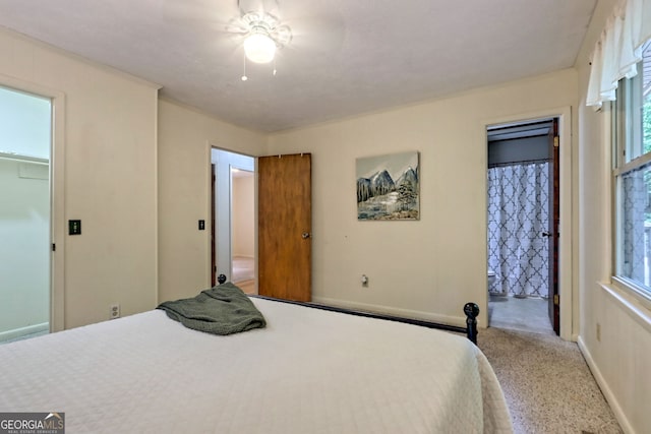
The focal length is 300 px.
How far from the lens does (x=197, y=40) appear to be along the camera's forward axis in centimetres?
212

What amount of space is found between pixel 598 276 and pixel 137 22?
136 inches

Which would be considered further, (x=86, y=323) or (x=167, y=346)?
(x=86, y=323)

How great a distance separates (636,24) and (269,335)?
2013 mm

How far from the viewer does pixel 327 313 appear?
1.66 m

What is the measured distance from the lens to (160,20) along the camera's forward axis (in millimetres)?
1918

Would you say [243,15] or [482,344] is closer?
[243,15]

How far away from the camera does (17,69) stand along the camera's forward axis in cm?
206

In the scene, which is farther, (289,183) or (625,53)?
(289,183)

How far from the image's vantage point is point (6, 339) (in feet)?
8.97

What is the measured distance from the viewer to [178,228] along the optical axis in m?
3.22

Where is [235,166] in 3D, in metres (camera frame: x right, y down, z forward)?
(-1.65, -0.93, 5.51)

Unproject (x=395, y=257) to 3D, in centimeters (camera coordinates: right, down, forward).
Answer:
(80, 47, 346)

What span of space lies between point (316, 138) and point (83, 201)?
2616 millimetres

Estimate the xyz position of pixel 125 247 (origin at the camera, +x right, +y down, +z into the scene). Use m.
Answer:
(-1.74, 0.27, 2.62)

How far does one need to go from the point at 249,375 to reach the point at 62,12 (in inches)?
94.2

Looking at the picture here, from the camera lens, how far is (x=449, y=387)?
3.09 feet

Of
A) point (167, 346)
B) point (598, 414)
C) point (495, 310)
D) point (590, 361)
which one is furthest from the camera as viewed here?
point (495, 310)

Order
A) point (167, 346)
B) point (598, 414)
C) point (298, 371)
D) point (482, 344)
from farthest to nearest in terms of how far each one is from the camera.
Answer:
point (482, 344) → point (598, 414) → point (167, 346) → point (298, 371)

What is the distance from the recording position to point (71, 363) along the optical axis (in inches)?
42.4

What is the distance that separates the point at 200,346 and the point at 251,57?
5.36 feet

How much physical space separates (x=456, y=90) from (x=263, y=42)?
6.84 ft

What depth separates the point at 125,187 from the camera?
2625 millimetres
